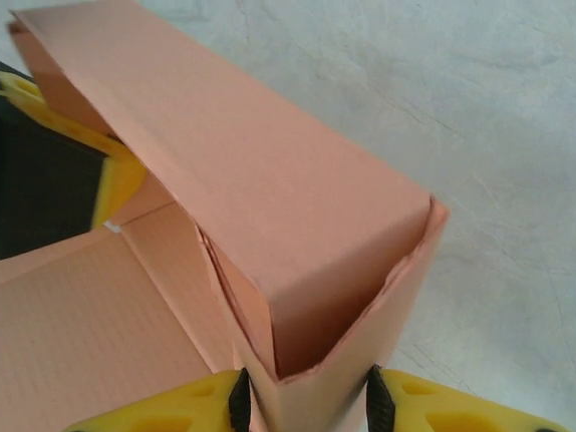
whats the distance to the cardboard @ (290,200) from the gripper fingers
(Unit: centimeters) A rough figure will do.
The fingertips are 5 cm from the cardboard @ (290,200).

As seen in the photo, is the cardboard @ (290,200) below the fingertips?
No.

